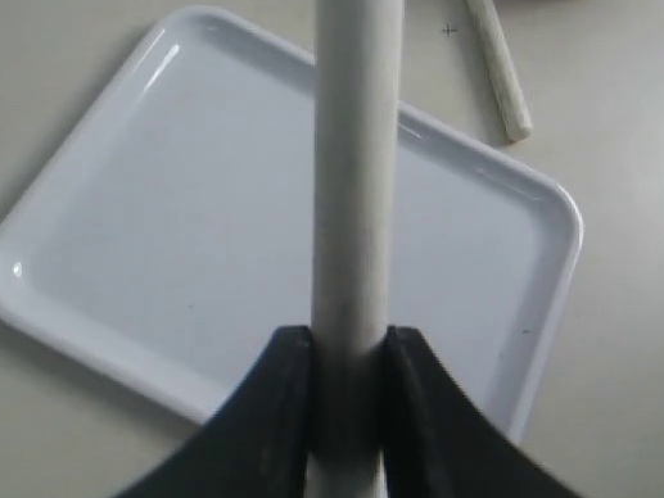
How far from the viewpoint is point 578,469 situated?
317mm

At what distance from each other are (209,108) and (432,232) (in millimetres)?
138

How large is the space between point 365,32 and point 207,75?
272mm

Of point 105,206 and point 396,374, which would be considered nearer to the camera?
point 396,374

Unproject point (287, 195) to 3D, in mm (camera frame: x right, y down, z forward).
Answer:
(-24, -28, 333)

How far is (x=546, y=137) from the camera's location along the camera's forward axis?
369 millimetres

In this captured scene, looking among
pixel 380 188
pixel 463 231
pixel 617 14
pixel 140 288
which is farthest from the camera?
pixel 617 14

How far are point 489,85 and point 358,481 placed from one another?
31.4 cm

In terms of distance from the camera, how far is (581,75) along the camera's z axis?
1.265 feet

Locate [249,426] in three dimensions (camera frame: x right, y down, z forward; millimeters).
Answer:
(-10, 23, 83)

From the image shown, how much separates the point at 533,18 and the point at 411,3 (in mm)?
80

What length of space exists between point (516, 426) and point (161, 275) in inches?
7.39

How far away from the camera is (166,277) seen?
1.024 feet

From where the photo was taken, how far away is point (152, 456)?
290mm

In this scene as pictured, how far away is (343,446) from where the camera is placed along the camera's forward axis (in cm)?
10.5

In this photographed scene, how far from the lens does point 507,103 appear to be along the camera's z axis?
36.5 centimetres

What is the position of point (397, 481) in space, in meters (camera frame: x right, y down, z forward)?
(0.010, 0.035, 0.097)

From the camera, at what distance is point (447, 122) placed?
36.2 centimetres

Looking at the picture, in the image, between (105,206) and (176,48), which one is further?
(176,48)

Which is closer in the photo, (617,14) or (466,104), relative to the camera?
(466,104)

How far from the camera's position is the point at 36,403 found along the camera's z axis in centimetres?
29.0

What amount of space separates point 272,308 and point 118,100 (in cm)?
13.6

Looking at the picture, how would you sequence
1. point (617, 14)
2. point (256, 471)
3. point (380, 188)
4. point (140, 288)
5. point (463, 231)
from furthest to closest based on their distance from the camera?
1. point (617, 14)
2. point (463, 231)
3. point (140, 288)
4. point (380, 188)
5. point (256, 471)
